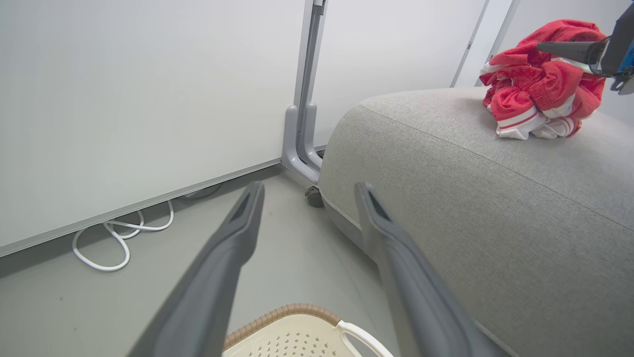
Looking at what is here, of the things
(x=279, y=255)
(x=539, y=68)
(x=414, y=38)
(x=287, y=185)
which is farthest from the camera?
(x=414, y=38)

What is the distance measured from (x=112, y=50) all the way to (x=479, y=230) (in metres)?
0.599

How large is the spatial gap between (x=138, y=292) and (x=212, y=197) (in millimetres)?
287

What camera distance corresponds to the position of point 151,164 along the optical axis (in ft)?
1.602

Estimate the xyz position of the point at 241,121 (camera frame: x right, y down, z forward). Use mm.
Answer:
(-186, -121, 595)

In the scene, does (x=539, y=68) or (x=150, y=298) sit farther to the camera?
(x=150, y=298)

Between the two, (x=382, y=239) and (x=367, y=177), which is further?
(x=367, y=177)

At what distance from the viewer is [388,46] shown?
83.1 cm

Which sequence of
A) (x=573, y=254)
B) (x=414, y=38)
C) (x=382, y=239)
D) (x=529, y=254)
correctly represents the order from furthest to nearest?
(x=414, y=38)
(x=529, y=254)
(x=573, y=254)
(x=382, y=239)

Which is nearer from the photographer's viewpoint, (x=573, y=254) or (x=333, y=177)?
(x=573, y=254)

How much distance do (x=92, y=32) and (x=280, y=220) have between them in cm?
50.8

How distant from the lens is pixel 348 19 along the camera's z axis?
669 mm

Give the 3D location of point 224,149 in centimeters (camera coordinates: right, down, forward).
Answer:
(-22.9, -5.3, 59.7)

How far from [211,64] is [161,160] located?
22.4 cm

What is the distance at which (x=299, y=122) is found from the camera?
2.472 feet

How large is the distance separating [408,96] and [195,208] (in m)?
0.575

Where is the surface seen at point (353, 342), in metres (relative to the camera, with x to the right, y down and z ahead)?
(0.045, 0.209, 0.289)

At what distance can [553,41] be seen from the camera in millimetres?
328

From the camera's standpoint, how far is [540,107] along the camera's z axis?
311mm

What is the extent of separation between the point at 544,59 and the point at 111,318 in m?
0.798

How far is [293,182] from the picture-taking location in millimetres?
787

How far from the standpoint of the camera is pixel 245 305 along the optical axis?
44.4 cm

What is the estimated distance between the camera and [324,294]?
48.8 cm
